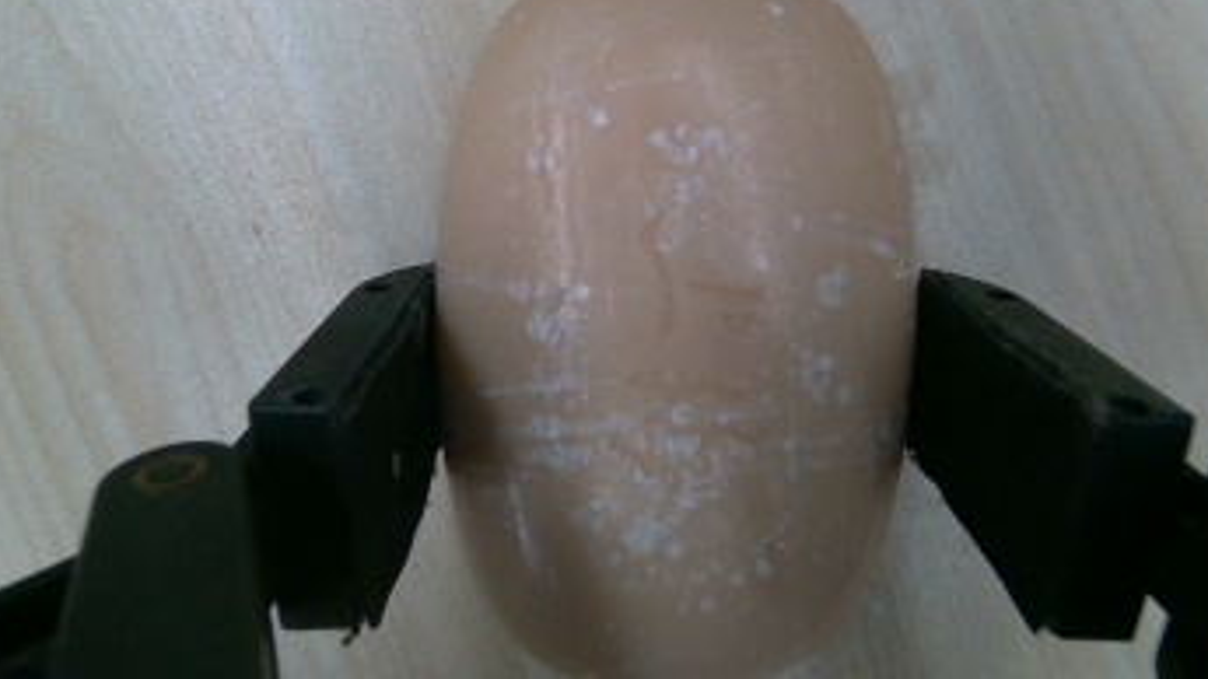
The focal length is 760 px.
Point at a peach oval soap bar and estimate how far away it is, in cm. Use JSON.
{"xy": [677, 281], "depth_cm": 7.0}
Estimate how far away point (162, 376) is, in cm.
10.8
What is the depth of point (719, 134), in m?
0.070
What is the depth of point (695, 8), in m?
0.073
